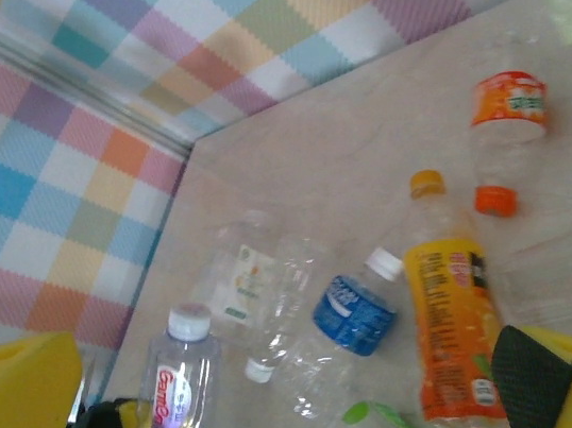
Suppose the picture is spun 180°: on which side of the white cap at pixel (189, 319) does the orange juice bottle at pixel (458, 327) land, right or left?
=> left
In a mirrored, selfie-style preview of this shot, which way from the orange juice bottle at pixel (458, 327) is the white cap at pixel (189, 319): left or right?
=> right
